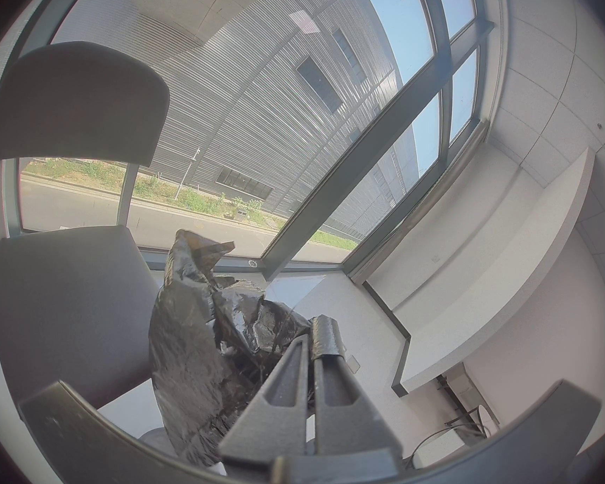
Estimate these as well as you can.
Camera-to-spot at (434, 126) range in centimetres? Answer in JSON. Answer: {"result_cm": 136}
Could you check which is nearer to the camera, the spot at (159, 220) or the spot at (341, 243)? Answer in JSON. Answer: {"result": "spot at (159, 220)"}
Checking: how far is the spot at (351, 252) from my camera right now in centimetres? Answer in JSON. Answer: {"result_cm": 246}
I'd like to know which is nearer the camera: the spot at (423, 290) or the spot at (303, 230). Answer in JSON. Answer: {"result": "spot at (303, 230)"}
I want to know how far the spot at (166, 230) is from the camera. Give it in centimetres. Answer in JSON. Answer: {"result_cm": 75}
